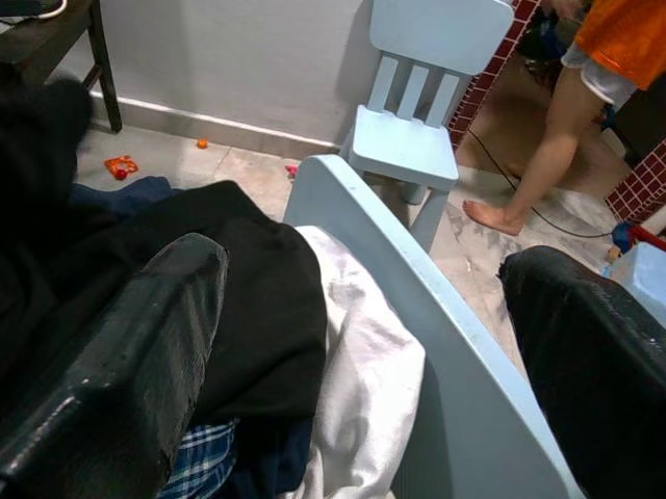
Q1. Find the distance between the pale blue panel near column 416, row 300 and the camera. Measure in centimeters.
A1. 33.6 cm.

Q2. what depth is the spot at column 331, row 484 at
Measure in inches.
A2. 10.4 in.

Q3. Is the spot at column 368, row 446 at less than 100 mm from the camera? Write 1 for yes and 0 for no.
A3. 0

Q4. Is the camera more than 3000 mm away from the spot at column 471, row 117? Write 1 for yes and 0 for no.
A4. 0

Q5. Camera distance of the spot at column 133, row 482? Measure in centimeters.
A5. 6.4 cm.

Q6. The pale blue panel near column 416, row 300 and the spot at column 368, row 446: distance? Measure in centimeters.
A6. 11.6 cm.

